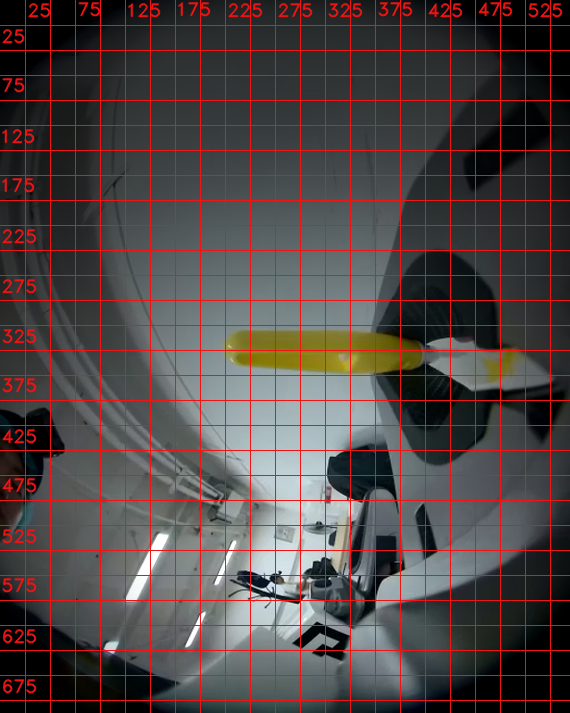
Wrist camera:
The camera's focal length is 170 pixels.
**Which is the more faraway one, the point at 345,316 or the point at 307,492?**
The point at 307,492.

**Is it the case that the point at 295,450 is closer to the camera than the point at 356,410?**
No.

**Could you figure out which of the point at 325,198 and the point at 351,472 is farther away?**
The point at 351,472.

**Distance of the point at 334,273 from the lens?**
484 millimeters.

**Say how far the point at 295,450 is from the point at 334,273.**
1297 millimeters.

